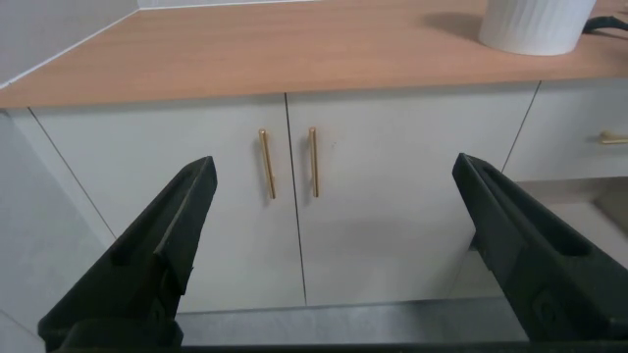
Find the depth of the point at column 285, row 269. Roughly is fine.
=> approx. 73 cm
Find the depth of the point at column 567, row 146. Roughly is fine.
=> approx. 54 cm
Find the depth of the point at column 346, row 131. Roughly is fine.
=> approx. 50 cm
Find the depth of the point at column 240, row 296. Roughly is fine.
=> approx. 80 cm
